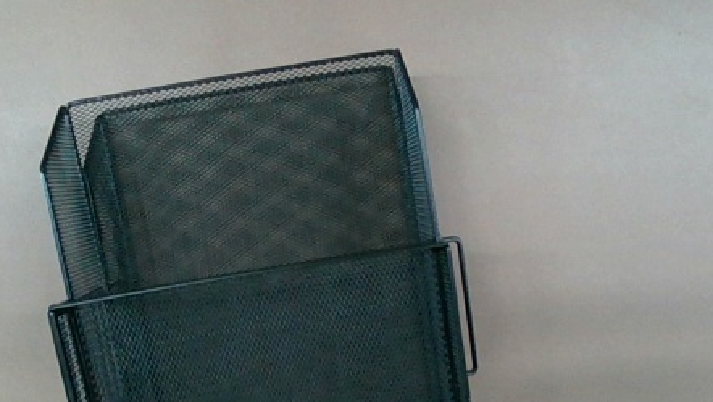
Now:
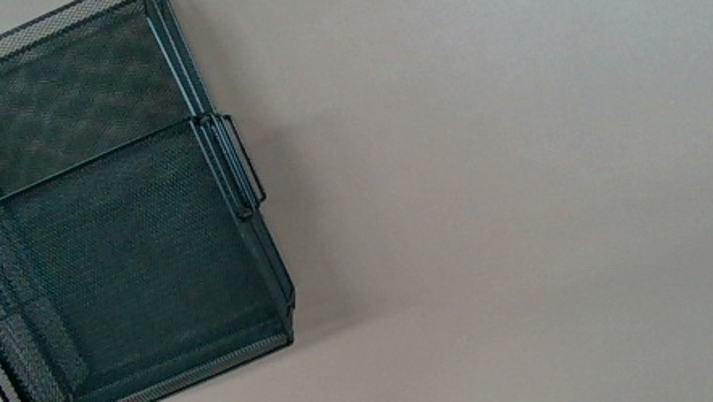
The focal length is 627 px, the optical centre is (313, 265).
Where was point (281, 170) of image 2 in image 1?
[465, 302]
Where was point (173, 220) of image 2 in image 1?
[326, 329]
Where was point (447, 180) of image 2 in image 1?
[648, 358]
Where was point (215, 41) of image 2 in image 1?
[432, 141]
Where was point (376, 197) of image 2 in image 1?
[563, 359]
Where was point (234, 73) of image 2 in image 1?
[443, 182]
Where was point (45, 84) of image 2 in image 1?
[223, 140]
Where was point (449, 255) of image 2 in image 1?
out of view
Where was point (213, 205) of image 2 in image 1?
[378, 324]
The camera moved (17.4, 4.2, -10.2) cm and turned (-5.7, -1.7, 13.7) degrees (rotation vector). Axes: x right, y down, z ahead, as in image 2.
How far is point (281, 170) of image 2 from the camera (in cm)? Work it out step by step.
In image 1: (465, 302)
Lens distortion: small
With the camera's turn undone = (465, 302) rotated by (5.7, 1.7, -13.7) degrees = (482, 201)
Shift in x = 482 - 281 = 201 px
Pixels from centre = 482 - 313 = 169 px
Depth = (focal length · move right - pixels from centre · move ahead) / shift = (627 · 17.4 - 169 · (-10.2)) / 201 = (10909.8 - (-1723.8)) / 201 = 12633.6 / 201 = 62.9 cm
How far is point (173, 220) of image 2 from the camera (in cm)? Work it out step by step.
In image 1: (326, 329)
Lens distortion: small
With the camera's turn undone = (326, 329) rotated by (5.7, 1.7, -13.7) degrees = (352, 260)
Shift in x = 352 - 173 = 179 px
Pixels from centre = 352 - 313 = 39 px
Depth = (focal length · move right - pixels from centre · move ahead) / shift = (627 · 17.4 - 39 · (-10.2)) / 179 = (10909.8 - (-397.8)) / 179 = 11307.6 / 179 = 63.2 cm
